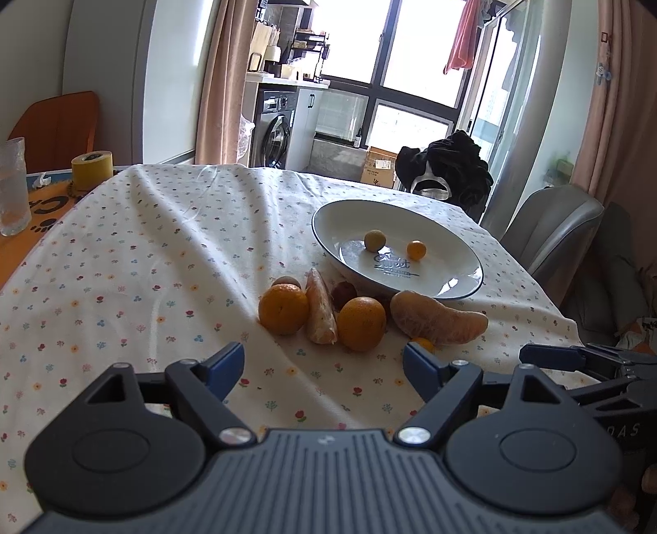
**Need the farther of the floral cloth at (154, 273) and the yellow tape roll at (92, 167) from the camera.**
The yellow tape roll.

**How long would a straight line from the floral cloth at (154, 273) to the yellow tape roll at (92, 167) be?**
29.8cm.

**Judging by the image, how wide do you think the big orange at (283, 308) is?**
3.8cm.

